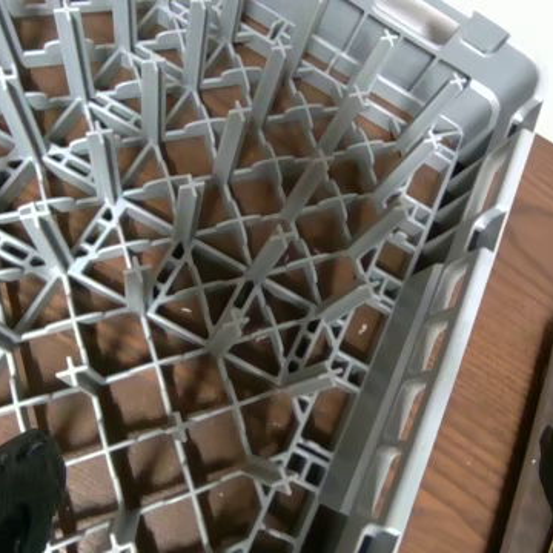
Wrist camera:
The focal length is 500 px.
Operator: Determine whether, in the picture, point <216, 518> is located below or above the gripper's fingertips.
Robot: below
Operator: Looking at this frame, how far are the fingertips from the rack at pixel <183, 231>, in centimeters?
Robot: 23.0
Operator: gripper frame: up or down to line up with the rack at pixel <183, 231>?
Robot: down
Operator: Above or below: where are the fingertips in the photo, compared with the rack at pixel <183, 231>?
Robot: below
